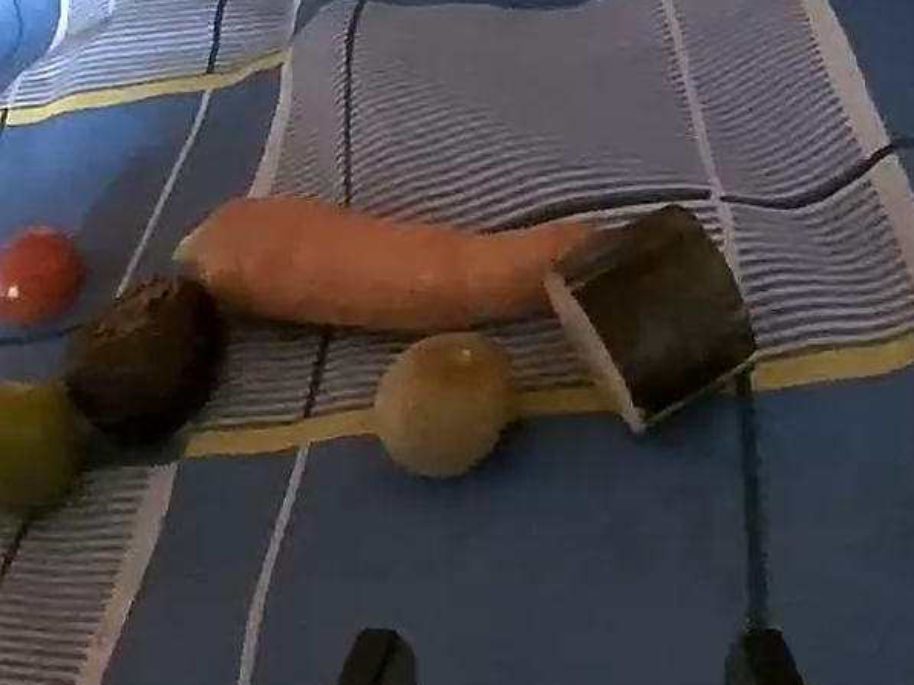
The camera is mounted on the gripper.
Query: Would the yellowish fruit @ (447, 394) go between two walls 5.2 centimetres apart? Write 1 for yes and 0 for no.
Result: 1
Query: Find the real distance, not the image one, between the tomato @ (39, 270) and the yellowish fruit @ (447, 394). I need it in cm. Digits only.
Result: 15.5
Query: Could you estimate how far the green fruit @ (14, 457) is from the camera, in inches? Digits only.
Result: 7.5
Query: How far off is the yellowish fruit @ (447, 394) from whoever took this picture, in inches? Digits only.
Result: 6.7
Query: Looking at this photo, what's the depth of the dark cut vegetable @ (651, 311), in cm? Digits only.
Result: 15.6
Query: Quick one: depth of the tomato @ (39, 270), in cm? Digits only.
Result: 24.1
